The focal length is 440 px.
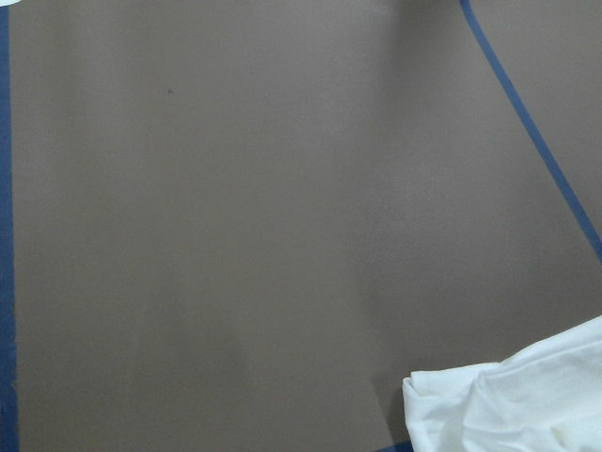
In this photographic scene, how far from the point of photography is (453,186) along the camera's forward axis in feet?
1.082

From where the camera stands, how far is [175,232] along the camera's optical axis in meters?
0.296

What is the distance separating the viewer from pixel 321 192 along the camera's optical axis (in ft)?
1.044

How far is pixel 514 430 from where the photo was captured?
257 mm

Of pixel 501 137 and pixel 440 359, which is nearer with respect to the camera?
pixel 440 359

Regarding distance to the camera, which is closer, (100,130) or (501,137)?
(100,130)

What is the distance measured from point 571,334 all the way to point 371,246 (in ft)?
0.467

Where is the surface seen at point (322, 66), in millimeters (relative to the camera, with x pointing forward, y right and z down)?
(367, 17, -136)

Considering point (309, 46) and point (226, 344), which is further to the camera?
point (309, 46)

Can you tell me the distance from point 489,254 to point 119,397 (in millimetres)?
257

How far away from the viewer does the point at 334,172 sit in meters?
0.326

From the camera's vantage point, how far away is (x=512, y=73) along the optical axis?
38.2cm

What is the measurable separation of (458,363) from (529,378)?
43mm

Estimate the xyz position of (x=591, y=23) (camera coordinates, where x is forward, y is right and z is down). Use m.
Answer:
(0.417, 0.279, -0.198)

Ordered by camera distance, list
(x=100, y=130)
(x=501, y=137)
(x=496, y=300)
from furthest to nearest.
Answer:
(x=501, y=137) > (x=100, y=130) > (x=496, y=300)

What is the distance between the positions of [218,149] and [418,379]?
210 millimetres

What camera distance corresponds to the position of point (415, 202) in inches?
12.65

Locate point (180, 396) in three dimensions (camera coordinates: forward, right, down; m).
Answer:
(0.256, -0.071, 0.098)

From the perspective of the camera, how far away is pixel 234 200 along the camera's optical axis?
310mm

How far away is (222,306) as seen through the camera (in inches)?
10.97

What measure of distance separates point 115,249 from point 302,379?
0.484ft

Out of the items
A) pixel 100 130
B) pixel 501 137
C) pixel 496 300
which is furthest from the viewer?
pixel 501 137

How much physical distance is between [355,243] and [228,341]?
10.7cm
